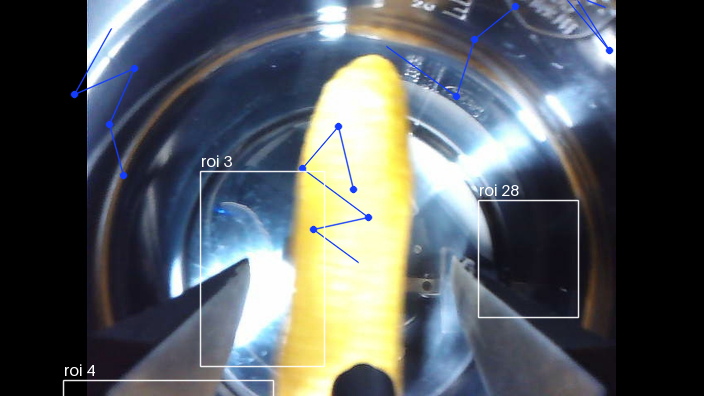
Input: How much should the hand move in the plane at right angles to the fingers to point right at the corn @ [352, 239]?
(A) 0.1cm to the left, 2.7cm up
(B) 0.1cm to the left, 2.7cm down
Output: (A) 0.1cm to the left, 2.7cm up
